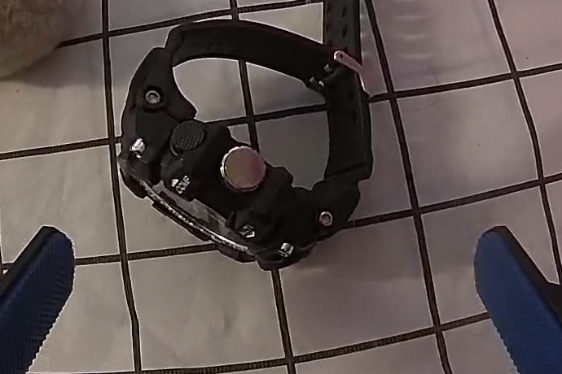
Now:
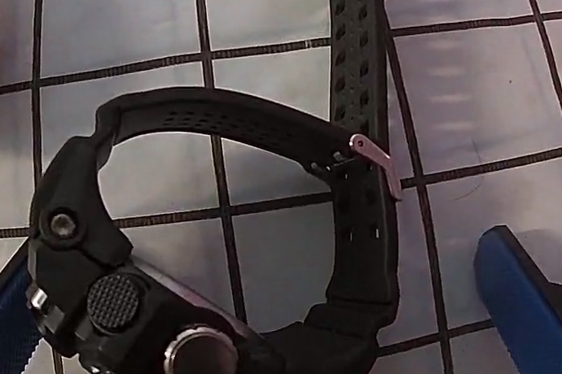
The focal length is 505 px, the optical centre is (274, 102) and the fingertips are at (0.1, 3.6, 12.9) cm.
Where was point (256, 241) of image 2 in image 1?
[274, 138]
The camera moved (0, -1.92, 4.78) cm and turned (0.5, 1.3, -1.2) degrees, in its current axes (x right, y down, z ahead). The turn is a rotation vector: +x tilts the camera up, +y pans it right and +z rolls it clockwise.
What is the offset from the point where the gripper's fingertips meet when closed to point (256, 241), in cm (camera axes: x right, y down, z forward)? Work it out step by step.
Same point in image 1: (274, 138)
Lens distortion: small
With the camera's turn undone = (274, 138) rotated by (-0.5, -1.3, 1.2) degrees = (262, 142)
Parallax in y = 142 - 241 = -99 px
Pixels from centre = 142 - 102 = 40 px
Depth = (focal length × move down - pixels from centre × move ahead) / parallax = (505 × (-1.92) - 40 × 4.78) / (-99) = (-969.6 - 191.2) / (-99) = -1160.8 / (-99) = 11.7 cm
Right of the camera = (x - centre x) × depth / focal length = (256 - 274) × 11.7 / 505 = -0.4 cm
Down from the camera = (y - centre y) × depth / focal length = (241 - 102) × 11.7 / 505 = 3.2 cm
Offset = (right, down, depth) - fingertips = (-0.4, 3.2, 11.7) - (0.1, 3.6, 12.9) = (-0.5, -0.4, -1.2) cm
Between the fingers? yes
